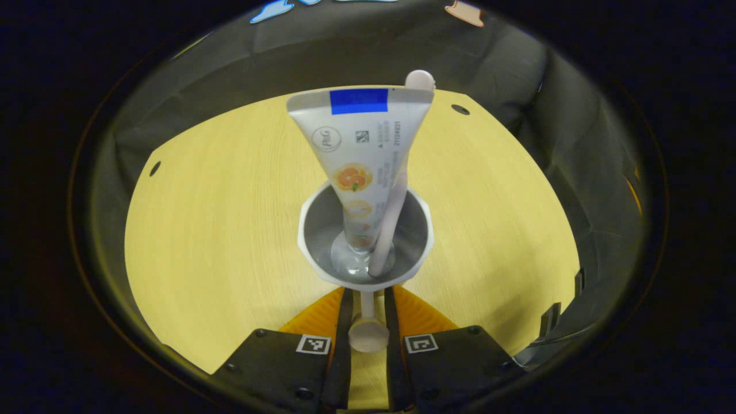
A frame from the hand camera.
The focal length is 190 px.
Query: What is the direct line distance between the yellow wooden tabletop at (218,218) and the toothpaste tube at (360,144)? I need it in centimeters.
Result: They're about 29.4 centimeters apart.
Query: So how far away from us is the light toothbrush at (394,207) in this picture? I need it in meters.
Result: About 0.102 meters from the camera.
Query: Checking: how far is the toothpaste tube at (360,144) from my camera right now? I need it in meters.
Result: It's 0.056 meters away.
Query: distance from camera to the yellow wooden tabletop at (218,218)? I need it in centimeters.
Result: About 22.5 centimeters from the camera.
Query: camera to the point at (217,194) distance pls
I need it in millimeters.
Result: About 242 millimeters.
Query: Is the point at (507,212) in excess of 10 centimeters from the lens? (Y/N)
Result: Y
